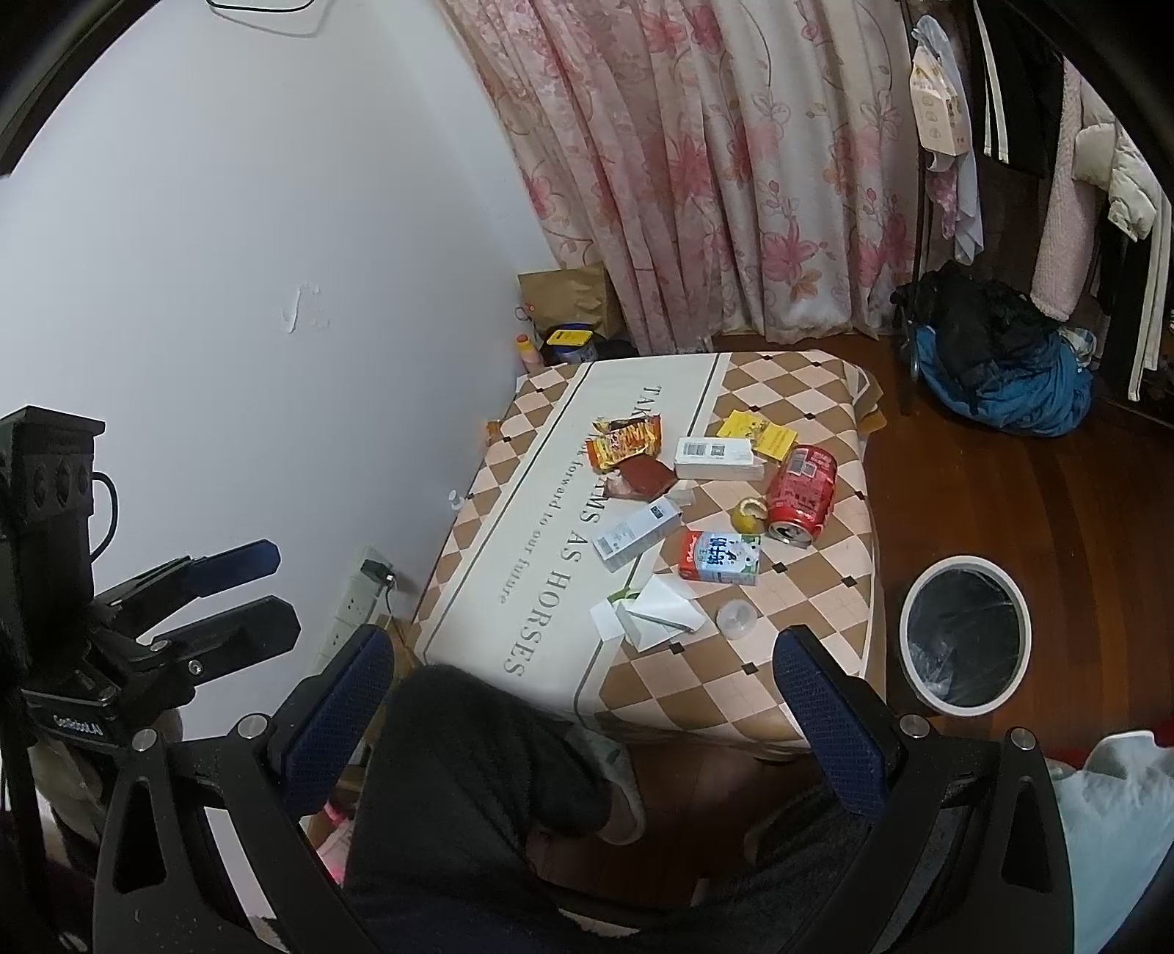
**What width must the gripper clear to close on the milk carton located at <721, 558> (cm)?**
5.5

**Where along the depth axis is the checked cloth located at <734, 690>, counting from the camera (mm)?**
403

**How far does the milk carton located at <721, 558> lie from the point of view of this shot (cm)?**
45.8

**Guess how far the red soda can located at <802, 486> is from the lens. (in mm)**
449

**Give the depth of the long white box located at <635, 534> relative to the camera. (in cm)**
51.3

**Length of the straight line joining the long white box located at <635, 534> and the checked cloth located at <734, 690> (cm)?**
20.6

